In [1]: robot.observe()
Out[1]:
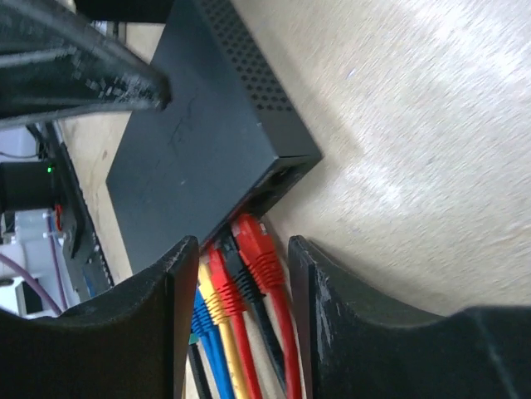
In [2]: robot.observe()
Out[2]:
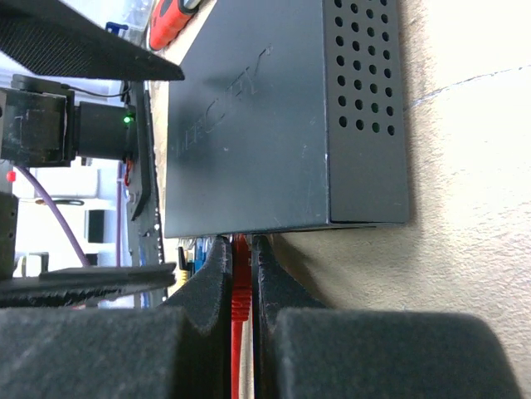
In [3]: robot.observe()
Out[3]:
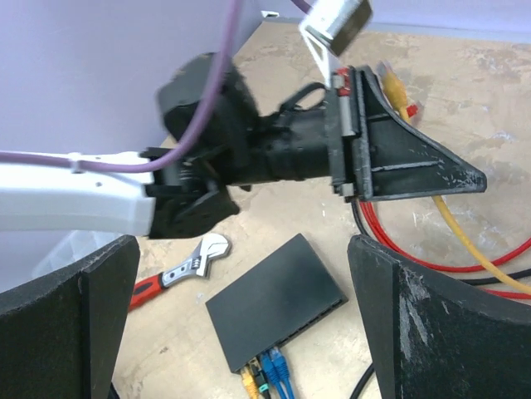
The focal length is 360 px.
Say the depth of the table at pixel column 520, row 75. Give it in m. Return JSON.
{"answer_m": 0.461}
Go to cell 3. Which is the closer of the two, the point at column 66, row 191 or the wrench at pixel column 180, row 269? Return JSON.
{"answer": "point at column 66, row 191"}
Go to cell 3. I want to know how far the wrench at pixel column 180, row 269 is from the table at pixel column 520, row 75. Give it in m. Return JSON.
{"answer_m": 0.524}
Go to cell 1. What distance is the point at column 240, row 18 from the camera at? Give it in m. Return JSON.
{"answer_m": 0.163}
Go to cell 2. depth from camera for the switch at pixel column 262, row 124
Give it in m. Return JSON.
{"answer_m": 0.111}
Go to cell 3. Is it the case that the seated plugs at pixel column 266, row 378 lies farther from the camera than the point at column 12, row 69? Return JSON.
{"answer": false}
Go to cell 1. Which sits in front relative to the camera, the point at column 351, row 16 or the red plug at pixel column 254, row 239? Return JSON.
{"answer": "point at column 351, row 16"}
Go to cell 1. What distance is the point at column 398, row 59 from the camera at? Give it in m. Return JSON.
{"answer_m": 0.115}
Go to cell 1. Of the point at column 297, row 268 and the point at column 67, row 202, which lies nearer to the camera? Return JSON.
{"answer": "point at column 297, row 268"}
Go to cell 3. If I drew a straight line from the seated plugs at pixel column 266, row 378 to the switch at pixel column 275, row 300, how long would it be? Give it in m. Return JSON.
{"answer_m": 0.087}
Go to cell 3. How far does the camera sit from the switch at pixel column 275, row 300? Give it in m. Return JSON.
{"answer_m": 0.431}
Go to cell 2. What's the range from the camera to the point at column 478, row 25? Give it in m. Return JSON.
{"answer_m": 0.085}
